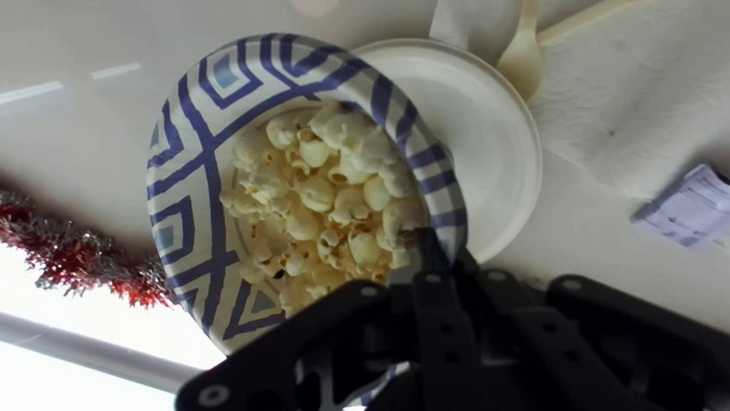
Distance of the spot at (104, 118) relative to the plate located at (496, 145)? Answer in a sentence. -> A string stretched from the plate located at (496, 145) to the spot at (104, 118) would measure 40.0 cm.
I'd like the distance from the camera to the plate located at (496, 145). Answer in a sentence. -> The plate located at (496, 145) sits 39.1 cm from the camera.
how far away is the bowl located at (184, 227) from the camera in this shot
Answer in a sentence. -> Relative to the camera, the bowl located at (184, 227) sits at a depth of 21.7 cm.
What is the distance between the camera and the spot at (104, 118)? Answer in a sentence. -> Measured from the camera, the spot at (104, 118) is 48.5 cm away.
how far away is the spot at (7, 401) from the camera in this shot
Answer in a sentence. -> Looking through the camera, the spot at (7, 401) is about 65.1 cm away.
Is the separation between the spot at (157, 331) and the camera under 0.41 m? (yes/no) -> No.
